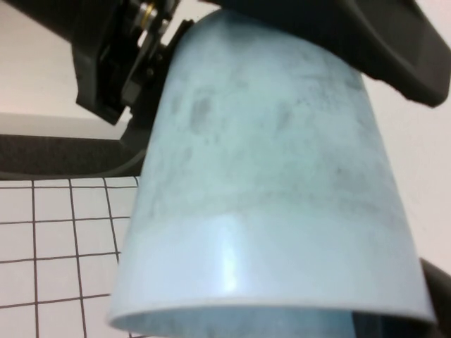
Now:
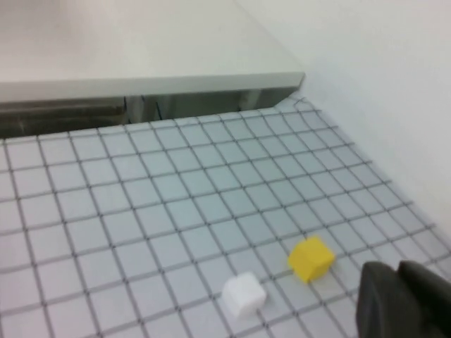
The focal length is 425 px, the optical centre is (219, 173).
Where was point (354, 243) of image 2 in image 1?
out of view
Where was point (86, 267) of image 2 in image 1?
out of view
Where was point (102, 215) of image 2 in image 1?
[81, 301]
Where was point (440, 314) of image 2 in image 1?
on the gripper
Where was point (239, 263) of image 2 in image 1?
out of view
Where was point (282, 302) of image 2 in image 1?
out of view
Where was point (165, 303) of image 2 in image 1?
out of view
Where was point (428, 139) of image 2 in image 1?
out of view
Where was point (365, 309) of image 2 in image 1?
on the gripper
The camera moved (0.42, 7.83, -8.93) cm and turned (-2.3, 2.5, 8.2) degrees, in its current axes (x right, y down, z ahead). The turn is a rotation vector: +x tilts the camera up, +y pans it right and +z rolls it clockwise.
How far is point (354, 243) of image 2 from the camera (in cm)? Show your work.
Match in image 1: out of view, so can't triangulate
Depth by eye ≈ 57.0 cm
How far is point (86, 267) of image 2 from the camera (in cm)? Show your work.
Match in image 1: out of view, so can't triangulate
Depth by eye ≈ 45.3 cm
